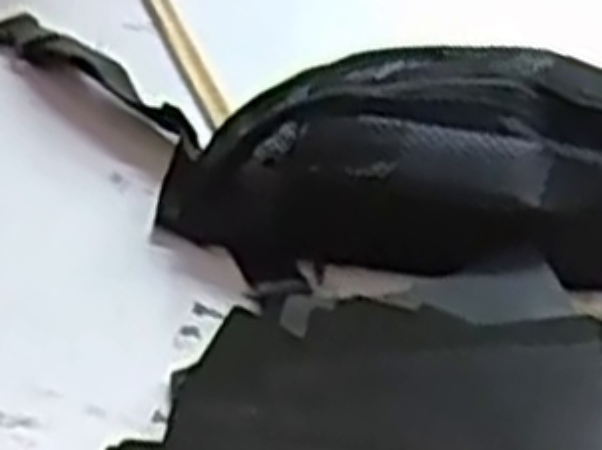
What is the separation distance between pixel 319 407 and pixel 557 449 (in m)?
0.10

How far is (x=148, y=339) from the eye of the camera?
68.8 centimetres

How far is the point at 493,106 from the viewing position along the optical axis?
678 mm

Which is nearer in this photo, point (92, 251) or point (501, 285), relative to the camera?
point (501, 285)

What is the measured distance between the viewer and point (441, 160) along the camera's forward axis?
0.68m

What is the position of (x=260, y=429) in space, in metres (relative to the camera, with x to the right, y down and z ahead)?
(-0.017, 0.087, 0.604)

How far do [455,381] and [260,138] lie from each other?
18.8 cm

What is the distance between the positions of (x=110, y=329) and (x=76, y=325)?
0.053 ft

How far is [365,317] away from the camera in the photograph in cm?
63.4

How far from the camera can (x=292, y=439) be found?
0.60m

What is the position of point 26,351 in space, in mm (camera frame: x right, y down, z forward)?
(-129, 60, 684)

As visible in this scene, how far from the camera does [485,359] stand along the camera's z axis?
617 mm

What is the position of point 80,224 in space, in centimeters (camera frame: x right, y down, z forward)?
(-11.4, -0.1, 75.0)

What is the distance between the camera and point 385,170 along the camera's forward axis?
686 mm

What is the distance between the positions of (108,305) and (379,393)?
164mm

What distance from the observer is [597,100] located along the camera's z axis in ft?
2.24

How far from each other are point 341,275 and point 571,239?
0.382 ft

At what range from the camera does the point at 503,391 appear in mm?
607

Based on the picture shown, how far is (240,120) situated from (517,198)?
17.3cm
